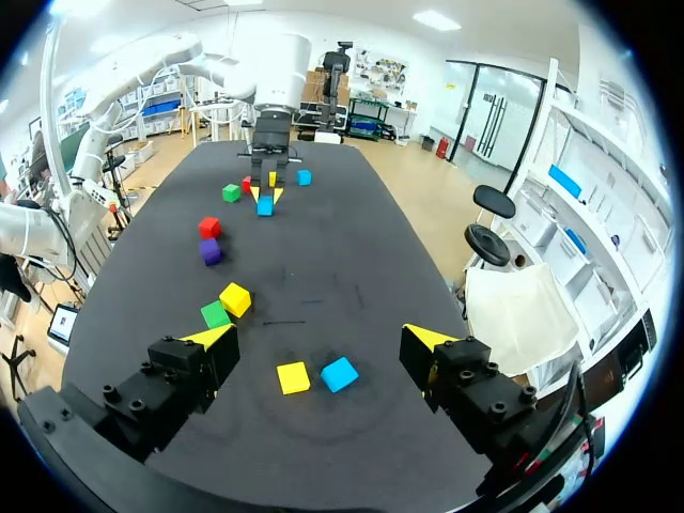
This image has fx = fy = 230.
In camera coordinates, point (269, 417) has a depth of twenty centimetres.
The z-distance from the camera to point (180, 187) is fifty-one centimetres.
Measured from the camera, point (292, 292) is thirty-three centimetres away.
